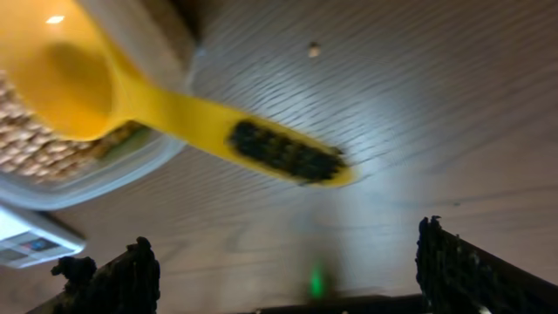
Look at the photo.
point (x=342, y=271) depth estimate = 33.0 cm
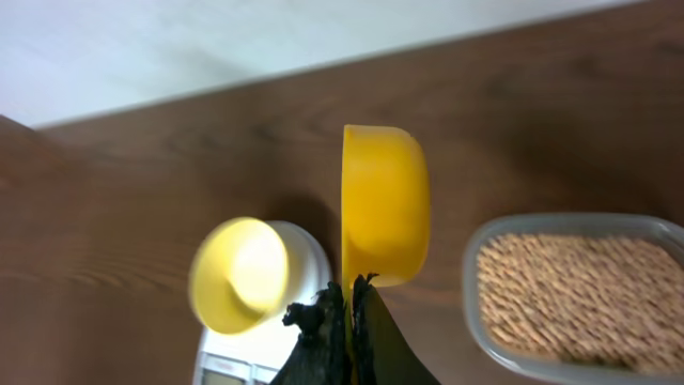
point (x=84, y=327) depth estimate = 52.7 cm
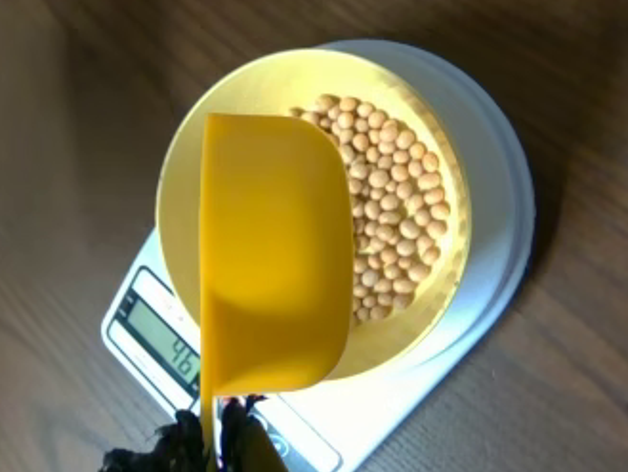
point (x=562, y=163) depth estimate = 27.3 cm
